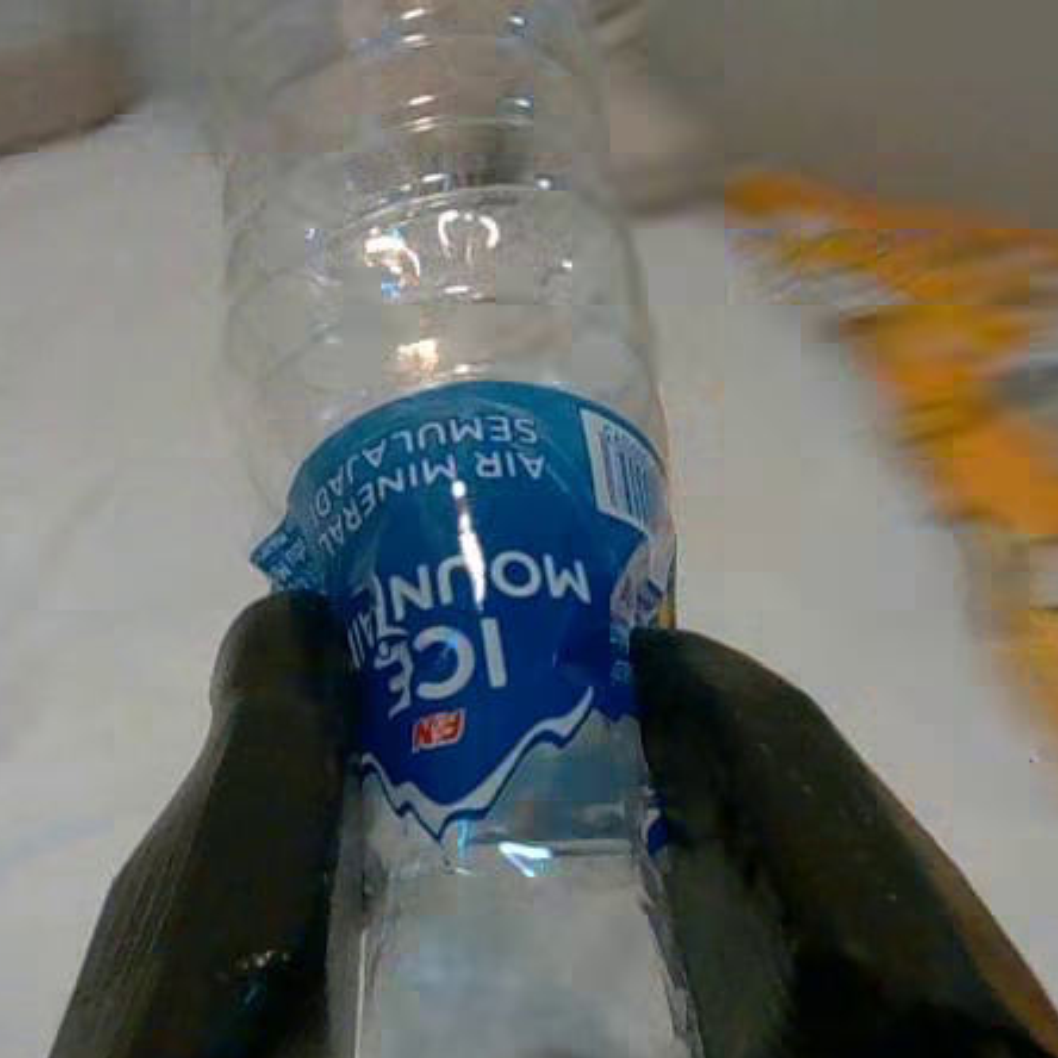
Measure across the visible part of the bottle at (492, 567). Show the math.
Real span ≈ 4.3 cm
Endpoints: (278, 584), (672, 554)
Apparent span = √((672 - 278)² + (584 - 554)²) = 395 px
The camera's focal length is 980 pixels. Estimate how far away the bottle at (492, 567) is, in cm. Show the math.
Distance from the camera = focal length · real span / apparent span = 980 · 4.3 / 395 = 10.7 cm
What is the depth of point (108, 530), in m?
0.445
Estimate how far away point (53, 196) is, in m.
0.891
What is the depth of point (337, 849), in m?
0.066
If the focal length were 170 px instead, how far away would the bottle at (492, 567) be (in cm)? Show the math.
Distance from the camera = focal length · real span / apparent span = 170 · 4.3 / 395 = 1.9 cm
